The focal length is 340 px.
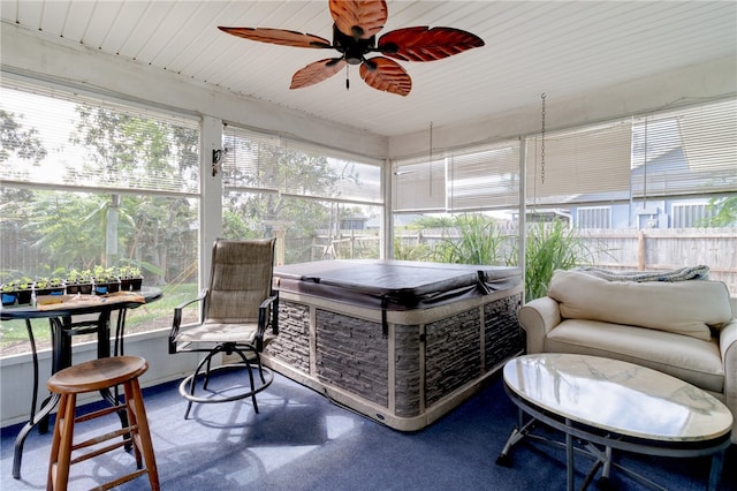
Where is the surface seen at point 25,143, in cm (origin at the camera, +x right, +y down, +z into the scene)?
(-242, -72, 244)

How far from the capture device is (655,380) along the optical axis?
72.5 inches

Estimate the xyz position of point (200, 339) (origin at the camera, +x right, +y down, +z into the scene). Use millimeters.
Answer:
(-1138, 637, 2342)

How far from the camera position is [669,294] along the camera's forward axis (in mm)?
2580

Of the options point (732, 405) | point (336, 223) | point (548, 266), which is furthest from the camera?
point (336, 223)

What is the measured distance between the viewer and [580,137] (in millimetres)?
3639

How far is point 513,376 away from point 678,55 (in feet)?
9.73

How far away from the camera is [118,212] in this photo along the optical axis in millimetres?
2873

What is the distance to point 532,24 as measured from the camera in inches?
91.7

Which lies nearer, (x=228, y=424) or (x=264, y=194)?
(x=228, y=424)

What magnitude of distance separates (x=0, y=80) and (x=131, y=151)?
824 millimetres

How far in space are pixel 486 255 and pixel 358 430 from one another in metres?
2.71

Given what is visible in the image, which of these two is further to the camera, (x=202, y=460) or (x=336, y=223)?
(x=336, y=223)

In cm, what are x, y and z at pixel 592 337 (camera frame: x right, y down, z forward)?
(160, 65, 246)

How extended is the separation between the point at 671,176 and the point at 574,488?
2929 mm

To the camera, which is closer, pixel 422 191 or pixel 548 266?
pixel 548 266

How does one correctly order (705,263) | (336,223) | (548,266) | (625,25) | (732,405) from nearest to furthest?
(732,405)
(625,25)
(705,263)
(548,266)
(336,223)

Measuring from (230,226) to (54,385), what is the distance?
2181 millimetres

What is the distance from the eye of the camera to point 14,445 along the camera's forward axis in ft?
6.86

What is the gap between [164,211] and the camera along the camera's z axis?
10.3 feet

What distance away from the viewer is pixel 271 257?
2896 millimetres

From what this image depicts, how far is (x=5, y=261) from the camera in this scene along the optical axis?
95.3 inches

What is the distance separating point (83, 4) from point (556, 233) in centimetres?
443
